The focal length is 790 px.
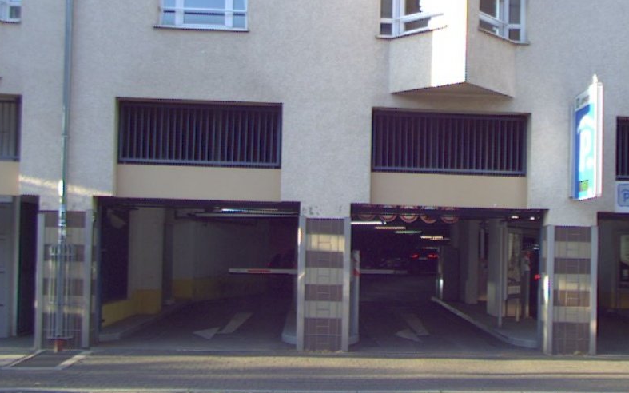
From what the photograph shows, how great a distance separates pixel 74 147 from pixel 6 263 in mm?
2774

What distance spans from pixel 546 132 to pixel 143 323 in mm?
8002

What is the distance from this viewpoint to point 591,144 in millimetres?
11444

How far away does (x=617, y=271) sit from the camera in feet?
60.8

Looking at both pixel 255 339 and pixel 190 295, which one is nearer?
pixel 255 339

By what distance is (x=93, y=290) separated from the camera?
1264 centimetres

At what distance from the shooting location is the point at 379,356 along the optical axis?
11.4 meters

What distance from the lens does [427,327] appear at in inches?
591

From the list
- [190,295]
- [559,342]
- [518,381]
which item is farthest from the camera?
[190,295]

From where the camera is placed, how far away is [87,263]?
12.5 m

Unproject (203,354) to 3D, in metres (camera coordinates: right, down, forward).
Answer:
(-1.61, 2.21, 11.48)

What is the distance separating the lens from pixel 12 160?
1263 cm

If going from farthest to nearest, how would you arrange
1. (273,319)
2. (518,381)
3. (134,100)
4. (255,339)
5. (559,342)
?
(273,319) → (134,100) → (255,339) → (559,342) → (518,381)

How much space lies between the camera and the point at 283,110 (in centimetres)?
1252

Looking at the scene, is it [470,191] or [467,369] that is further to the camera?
[470,191]

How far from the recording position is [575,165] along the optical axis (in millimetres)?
12133

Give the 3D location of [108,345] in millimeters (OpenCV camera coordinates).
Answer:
(-3140, 2209, 12220)

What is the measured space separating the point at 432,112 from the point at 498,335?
411 centimetres

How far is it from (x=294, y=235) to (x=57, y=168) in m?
3.71

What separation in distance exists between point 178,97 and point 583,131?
6296 mm

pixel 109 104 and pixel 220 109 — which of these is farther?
pixel 220 109

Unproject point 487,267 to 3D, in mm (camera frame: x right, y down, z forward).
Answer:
(3902, 1530, 17465)

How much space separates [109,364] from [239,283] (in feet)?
48.8
